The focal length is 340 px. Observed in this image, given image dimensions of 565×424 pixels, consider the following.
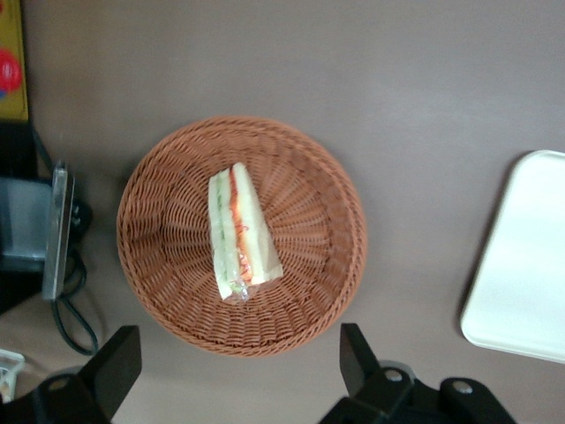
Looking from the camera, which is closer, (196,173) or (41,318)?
(196,173)

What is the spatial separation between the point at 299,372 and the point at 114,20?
514 mm

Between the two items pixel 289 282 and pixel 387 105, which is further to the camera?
pixel 289 282

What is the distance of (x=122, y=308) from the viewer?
19.04 inches

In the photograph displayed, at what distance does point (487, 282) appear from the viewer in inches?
17.53

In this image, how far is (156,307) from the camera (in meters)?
0.42

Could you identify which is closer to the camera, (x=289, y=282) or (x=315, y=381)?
(x=289, y=282)

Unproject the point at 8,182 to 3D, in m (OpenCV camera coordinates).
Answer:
(-0.303, -0.037, 0.373)

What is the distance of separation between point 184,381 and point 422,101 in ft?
1.65

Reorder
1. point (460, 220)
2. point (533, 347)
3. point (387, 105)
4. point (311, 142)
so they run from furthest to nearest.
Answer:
point (533, 347) > point (460, 220) > point (387, 105) > point (311, 142)

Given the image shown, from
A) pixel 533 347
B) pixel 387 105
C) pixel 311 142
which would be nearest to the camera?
pixel 311 142

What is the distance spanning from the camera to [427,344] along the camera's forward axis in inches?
18.72

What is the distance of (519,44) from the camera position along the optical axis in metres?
0.38

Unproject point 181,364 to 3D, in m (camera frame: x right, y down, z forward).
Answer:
(-0.152, 0.217, 0.501)

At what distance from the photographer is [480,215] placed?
1.410 feet

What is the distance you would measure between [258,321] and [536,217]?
37.4 cm

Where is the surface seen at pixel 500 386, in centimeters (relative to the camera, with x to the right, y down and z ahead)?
(30.7, 24.2, 48.5)

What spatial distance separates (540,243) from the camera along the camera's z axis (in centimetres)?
43.0

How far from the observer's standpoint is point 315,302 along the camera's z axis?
1.421ft

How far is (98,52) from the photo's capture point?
40.4 cm

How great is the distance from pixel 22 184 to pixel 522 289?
61.9cm

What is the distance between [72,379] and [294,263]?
347 millimetres

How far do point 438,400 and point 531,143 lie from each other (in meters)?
0.42
